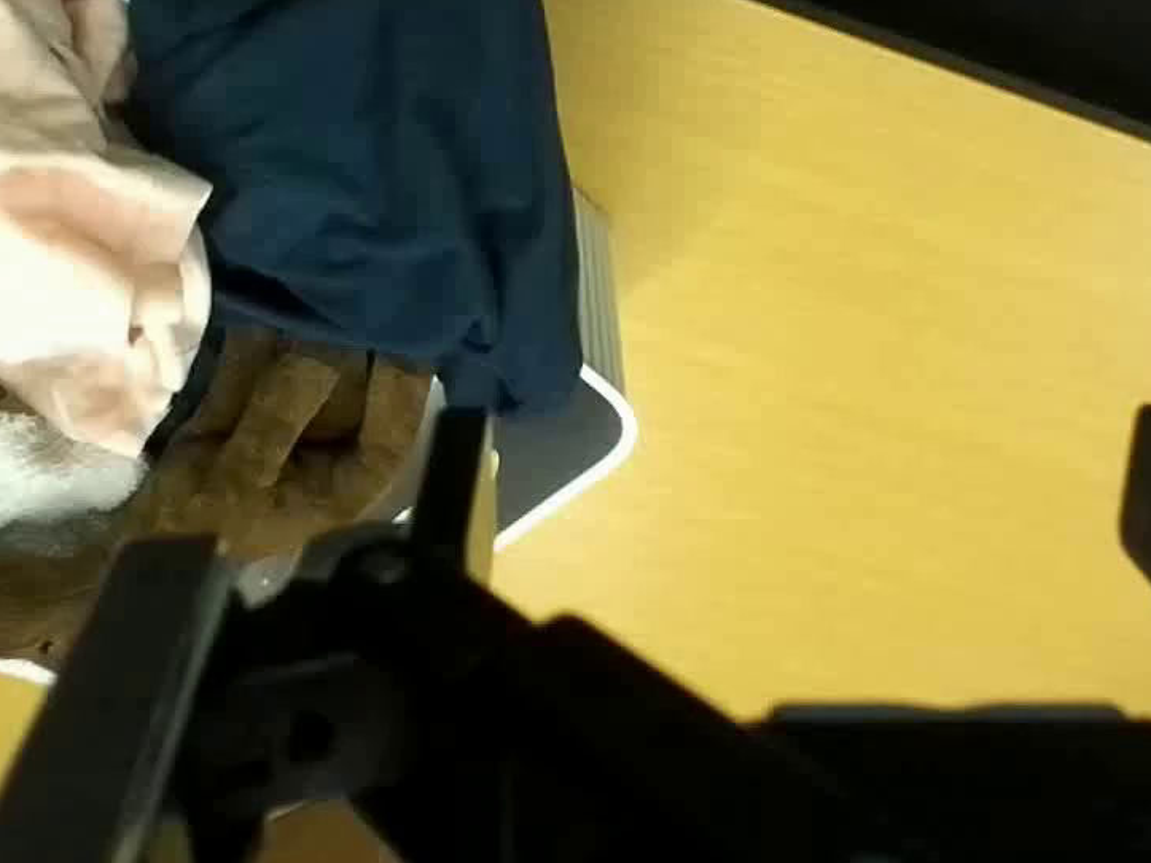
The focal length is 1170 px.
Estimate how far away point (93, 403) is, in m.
0.45
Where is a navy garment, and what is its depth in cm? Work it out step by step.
Location: (343, 83)
Edge pixels: (214, 191), (559, 138)
Apparent span = √((559 − 214)² + (191 − 138)²) = 349 px
True span ≈ 11.6 cm
Distance from the camera = focal length × true span ÷ apparent span = 1170 × 11.6 ÷ 349 = 38.9 cm
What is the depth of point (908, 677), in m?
0.79
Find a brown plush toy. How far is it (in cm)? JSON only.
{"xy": [285, 457], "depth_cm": 51.7}
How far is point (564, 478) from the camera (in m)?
0.50
